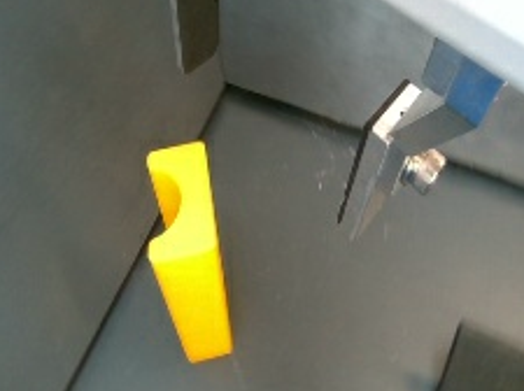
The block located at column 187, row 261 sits 157 millimeters from the camera.
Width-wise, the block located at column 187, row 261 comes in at 28 millimeters.
